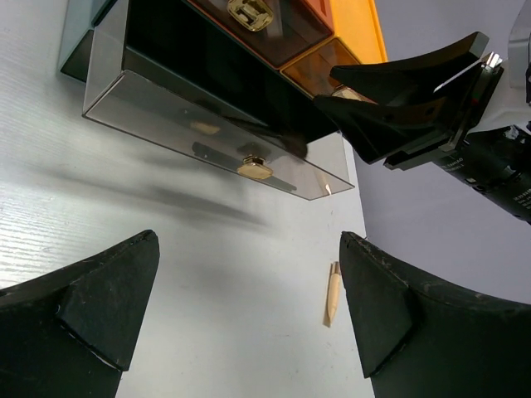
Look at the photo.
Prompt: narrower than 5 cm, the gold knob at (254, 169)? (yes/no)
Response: Yes

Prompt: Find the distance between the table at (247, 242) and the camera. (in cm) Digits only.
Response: 48.1

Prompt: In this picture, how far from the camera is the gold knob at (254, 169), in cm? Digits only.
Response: 33.4

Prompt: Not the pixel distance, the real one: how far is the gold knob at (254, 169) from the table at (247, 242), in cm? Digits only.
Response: 17.5

